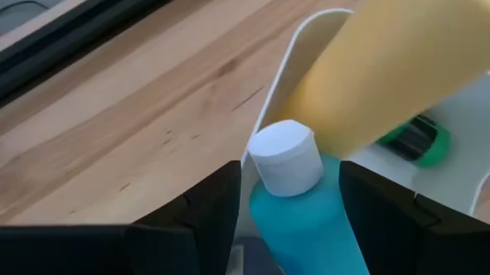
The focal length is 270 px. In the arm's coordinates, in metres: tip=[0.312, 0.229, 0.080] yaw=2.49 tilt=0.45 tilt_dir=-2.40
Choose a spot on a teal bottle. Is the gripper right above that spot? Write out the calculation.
Teal bottle: pixel (292, 209)
Going straight down, the gripper lands at: (292, 175)
Error right in the image ≈ -0.001 m
Error up in the image ≈ -0.013 m
Image right, in the arm's axes = (cos(yaw), sin(yaw)) = (cos(2.49), sin(2.49)) = (-0.795, 0.606)
Image up, in the arm's axes = (-sin(yaw), cos(yaw)) = (-0.606, -0.795)
Move = error right × image right + error up × image up = -0.001 × (-0.795, 0.606) + (-0.013) × (-0.606, -0.795) = (0.009, 0.010) m
Target = tip + move = (0.312, 0.229) + (0.009, 0.010) = (0.321, 0.239) m
Length of the move = √(0.009² + 0.010²) = 0.013 m
Lined up (within 0.02 m)? 0.013 < 0.02, so yes
